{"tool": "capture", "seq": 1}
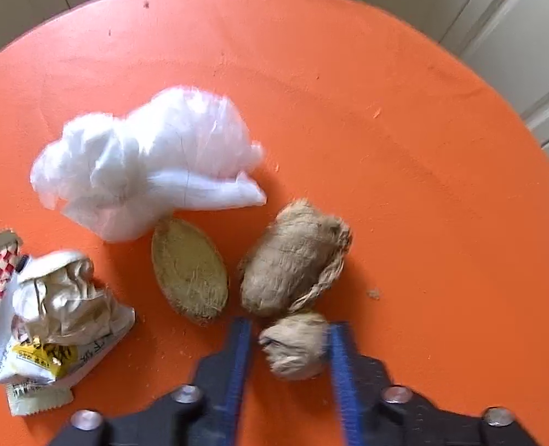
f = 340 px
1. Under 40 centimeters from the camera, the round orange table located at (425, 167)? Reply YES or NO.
YES
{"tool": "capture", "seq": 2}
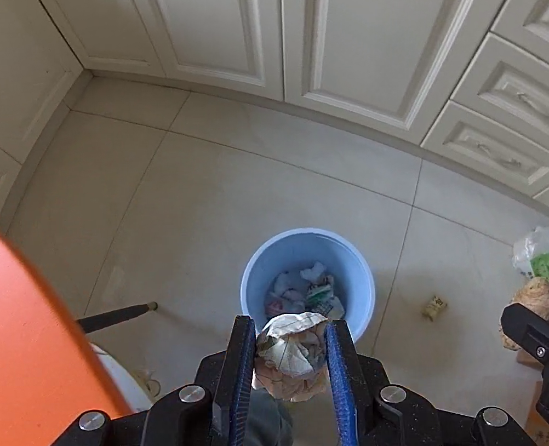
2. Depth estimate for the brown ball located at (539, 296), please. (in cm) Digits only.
15.6
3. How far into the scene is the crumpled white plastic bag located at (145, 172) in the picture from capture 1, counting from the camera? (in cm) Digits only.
12.5
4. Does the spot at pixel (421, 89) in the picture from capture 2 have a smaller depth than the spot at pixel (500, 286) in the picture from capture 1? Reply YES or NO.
NO
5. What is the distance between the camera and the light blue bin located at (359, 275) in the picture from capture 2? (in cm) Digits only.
64.4
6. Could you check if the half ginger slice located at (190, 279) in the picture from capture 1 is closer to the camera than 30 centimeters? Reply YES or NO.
YES
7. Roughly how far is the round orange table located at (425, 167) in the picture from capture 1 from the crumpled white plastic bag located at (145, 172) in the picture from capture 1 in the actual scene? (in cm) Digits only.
14.8
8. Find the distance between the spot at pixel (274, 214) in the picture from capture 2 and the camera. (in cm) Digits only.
92.2
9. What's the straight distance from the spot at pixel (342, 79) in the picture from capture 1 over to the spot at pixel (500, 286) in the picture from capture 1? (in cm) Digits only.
15.7
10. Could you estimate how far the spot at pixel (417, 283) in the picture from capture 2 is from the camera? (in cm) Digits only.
84.2
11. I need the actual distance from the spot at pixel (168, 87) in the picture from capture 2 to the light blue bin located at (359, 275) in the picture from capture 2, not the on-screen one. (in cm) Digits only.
91.5
